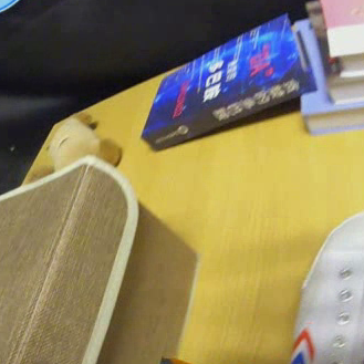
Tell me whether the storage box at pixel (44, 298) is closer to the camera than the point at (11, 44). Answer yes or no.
yes
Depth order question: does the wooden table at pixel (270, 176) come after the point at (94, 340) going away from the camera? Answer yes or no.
yes
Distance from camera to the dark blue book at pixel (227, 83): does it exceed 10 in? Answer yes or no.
yes
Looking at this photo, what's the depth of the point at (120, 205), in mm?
Roughly 278 mm from the viewpoint.
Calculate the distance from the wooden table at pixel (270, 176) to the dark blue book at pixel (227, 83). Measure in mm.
About 160 mm apart.
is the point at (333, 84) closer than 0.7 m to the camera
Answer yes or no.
yes
